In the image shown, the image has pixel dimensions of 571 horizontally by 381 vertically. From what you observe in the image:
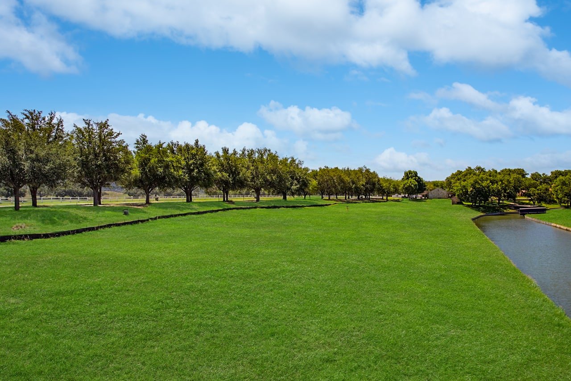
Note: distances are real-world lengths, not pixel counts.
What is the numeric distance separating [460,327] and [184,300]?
1175 cm

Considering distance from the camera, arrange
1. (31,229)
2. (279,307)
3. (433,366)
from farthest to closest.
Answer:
(31,229) > (279,307) > (433,366)

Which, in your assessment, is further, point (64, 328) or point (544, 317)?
point (544, 317)

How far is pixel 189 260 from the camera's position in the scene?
21.2 meters

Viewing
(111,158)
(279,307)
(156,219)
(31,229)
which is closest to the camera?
(279,307)

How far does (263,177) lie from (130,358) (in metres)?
63.2

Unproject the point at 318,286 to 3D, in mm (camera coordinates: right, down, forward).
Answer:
(1681, 4940, 17688)

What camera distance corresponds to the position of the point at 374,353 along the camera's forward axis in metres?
12.1

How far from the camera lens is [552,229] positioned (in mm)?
53750

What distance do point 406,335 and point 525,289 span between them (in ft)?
35.0

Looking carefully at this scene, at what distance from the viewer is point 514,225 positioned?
57.5 m

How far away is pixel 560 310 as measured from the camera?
53.4 feet

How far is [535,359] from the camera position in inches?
481

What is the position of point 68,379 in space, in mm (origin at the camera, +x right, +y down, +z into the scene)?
(-6541, 5687, 10398)

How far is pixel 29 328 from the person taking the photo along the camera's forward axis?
12.6m

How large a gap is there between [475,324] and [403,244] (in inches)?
606

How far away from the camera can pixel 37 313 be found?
44.4 feet

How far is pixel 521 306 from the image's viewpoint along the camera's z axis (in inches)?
656

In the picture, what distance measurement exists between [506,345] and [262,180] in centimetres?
6223

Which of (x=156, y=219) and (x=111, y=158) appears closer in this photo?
(x=156, y=219)

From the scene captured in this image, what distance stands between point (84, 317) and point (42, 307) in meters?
1.98

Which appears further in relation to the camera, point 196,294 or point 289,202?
point 289,202

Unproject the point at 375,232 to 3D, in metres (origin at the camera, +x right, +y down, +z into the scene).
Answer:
(9.34, 4.38, 35.69)
